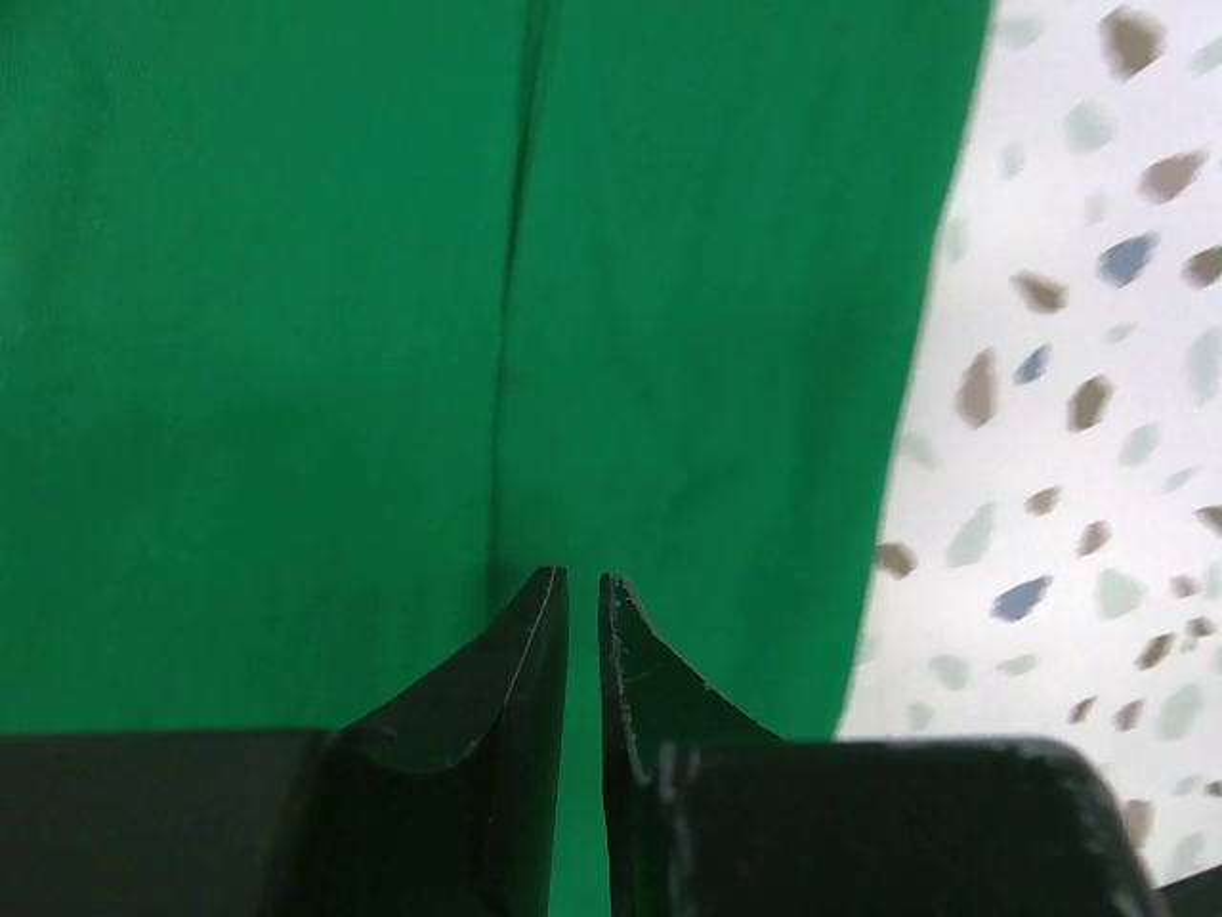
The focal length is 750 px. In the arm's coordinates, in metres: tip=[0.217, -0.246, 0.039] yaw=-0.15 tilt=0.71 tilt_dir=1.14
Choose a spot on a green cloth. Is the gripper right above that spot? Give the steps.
Green cloth: pixel (405, 304)
Spot straight below the gripper: (560, 551)
Gap right in the picture ~ -0.032 m
Gap up in the picture ~ 0.056 m
Picture right, in the arm's axes = (cos(yaw), sin(yaw)) = (cos(-0.15), sin(-0.15)) = (0.989, -0.149)
Picture up, in the arm's axes = (-sin(yaw), cos(yaw)) = (0.149, 0.989)
Move = gap right * picture right + gap up * picture up = -0.032 * (0.989, -0.149) + 0.056 * (0.149, 0.989) = (-0.023, 0.060) m
Target = tip + move = (0.217, -0.246) + (-0.023, 0.060) = (0.194, -0.186) m
Length of the move = sqrt((-0.023)**2 + 0.060**2) = 0.064 m
Lined up (within 0.02 m)? 0.064 >= 0.02, so no
